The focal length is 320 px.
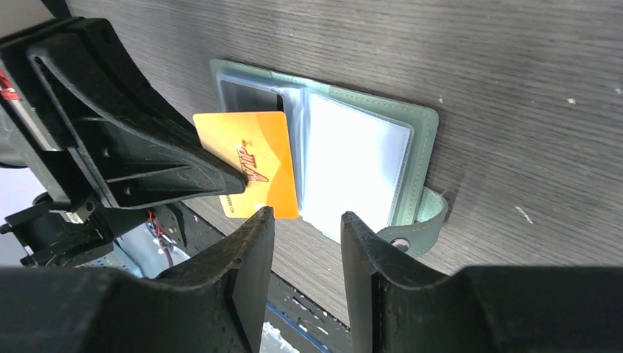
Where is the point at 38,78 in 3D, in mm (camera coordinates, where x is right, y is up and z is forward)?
(-127, 46, 145)

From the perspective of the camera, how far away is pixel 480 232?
154 millimetres

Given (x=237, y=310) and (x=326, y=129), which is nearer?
(x=237, y=310)

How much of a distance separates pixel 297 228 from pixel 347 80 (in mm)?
132

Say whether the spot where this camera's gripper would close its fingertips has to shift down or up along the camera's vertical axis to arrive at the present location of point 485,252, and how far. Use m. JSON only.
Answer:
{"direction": "down", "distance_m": 0.020}

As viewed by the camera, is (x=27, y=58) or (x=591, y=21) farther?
(x=27, y=58)

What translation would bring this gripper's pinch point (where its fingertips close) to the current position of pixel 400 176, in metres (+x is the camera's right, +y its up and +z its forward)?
(0.046, 0.017, 0.007)

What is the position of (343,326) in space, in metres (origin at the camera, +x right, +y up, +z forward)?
(0.027, -0.133, 0.282)

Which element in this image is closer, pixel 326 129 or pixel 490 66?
pixel 490 66

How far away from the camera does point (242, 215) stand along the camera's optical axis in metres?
0.23

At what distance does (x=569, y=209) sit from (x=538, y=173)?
19mm

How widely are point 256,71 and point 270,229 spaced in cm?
11.1

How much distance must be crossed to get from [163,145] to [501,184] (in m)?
0.17

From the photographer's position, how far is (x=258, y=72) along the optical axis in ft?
0.65

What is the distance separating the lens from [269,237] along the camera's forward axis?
0.437ft

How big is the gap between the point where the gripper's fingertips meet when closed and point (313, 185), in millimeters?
54

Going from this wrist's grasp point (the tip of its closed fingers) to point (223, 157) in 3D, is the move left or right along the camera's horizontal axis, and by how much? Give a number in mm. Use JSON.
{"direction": "left", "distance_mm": 53}

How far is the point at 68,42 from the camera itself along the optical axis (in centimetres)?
14.8

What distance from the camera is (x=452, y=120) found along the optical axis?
0.453 ft

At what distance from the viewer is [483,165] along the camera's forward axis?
138mm

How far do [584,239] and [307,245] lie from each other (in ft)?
0.58

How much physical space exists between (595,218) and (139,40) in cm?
33.6

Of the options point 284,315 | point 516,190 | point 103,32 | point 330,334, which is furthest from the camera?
point 284,315

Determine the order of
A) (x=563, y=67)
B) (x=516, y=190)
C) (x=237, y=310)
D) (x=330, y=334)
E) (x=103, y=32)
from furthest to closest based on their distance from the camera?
(x=330, y=334) → (x=103, y=32) → (x=516, y=190) → (x=563, y=67) → (x=237, y=310)

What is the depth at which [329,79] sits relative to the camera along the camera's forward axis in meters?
0.17

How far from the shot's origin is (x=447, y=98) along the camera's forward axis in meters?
0.14

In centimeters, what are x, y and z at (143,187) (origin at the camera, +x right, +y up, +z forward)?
(-11.1, -0.6, 20.6)
